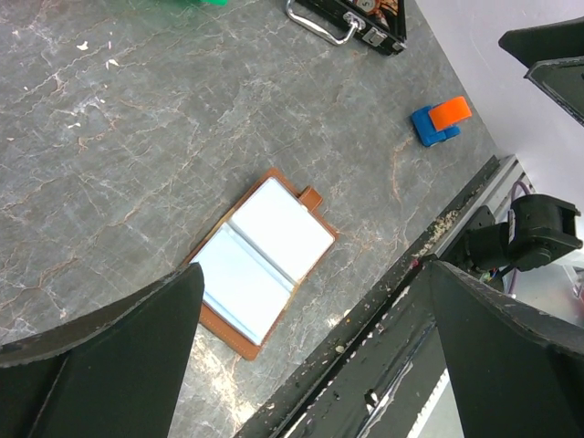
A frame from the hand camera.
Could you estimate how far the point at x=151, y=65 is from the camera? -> About 15 inches
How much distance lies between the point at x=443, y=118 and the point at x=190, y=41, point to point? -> About 14 inches
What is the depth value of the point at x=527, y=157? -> About 29 inches
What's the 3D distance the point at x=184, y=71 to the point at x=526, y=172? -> About 27 inches
